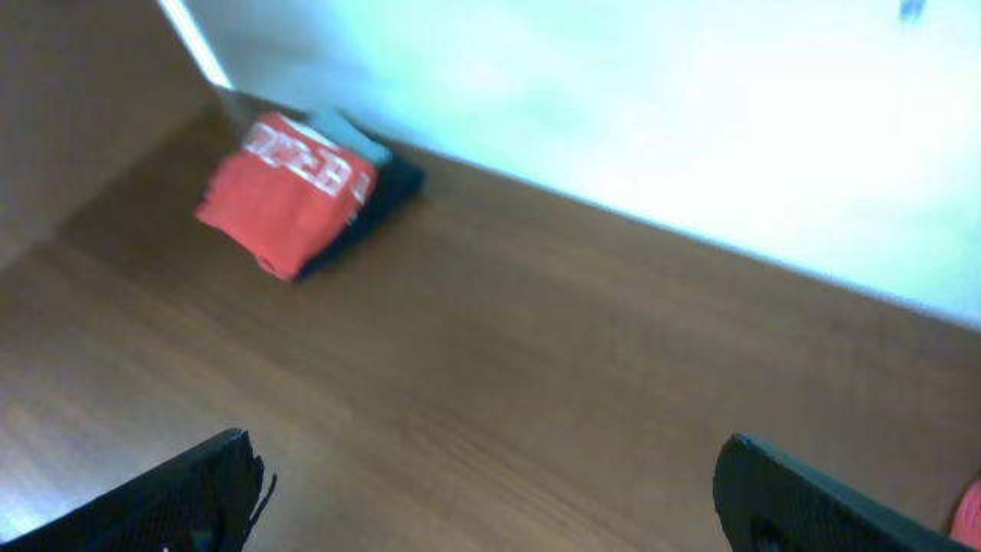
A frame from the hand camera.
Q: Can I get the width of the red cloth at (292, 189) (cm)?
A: 19.6 cm wide.
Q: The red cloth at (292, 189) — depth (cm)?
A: I'd estimate 70.1 cm.
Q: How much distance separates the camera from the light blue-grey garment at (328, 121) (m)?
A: 0.782 m, roughly.
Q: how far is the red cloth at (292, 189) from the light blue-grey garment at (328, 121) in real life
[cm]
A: 14.8 cm
